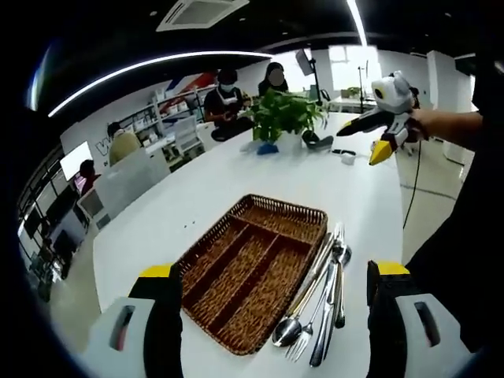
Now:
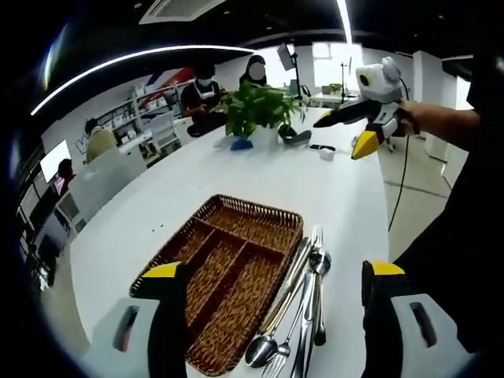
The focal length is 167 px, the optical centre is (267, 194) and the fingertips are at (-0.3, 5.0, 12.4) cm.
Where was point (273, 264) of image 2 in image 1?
[301, 255]
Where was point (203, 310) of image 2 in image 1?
[237, 295]
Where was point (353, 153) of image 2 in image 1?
[370, 160]
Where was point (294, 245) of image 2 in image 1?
[320, 238]
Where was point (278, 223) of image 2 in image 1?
[305, 220]
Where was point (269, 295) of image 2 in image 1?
[298, 280]
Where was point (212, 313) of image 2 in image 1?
[243, 298]
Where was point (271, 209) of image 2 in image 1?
[299, 207]
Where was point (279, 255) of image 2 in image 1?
[307, 246]
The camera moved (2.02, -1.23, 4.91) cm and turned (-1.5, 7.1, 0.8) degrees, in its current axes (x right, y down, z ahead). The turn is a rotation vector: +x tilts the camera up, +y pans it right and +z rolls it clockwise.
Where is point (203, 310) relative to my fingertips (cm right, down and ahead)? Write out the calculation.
In image 1: (237, 295)
Lens distortion: too large to triangulate
Estimated depth ~ 21.5 cm
Right of the camera ~ -10.9 cm
Down from the camera ~ 19.7 cm
Offset = (right, down, depth) - fingertips = (-10.9, 19.7, 21.5) - (-0.3, 5.0, 12.4) = (-10.6, 14.7, 9.1) cm
Between the fingers? no
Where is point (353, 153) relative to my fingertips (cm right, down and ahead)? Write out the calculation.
In image 1: (370, 160)
Lens distortion: too large to triangulate
Estimated depth ~ 19.3 cm
Right of the camera ~ 11.2 cm
Down from the camera ~ -5.3 cm
Offset = (right, down, depth) - fingertips = (11.2, -5.3, 19.3) - (-0.3, 5.0, 12.4) = (11.5, -10.3, 6.9) cm
Between the fingers? no
